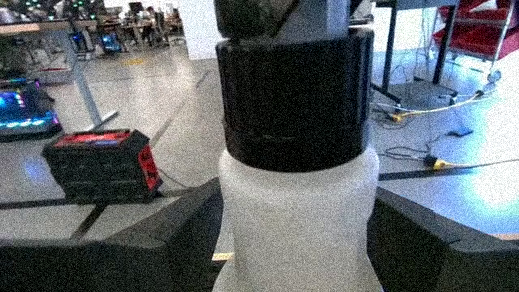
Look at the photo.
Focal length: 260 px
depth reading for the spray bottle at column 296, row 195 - 65 millimetres
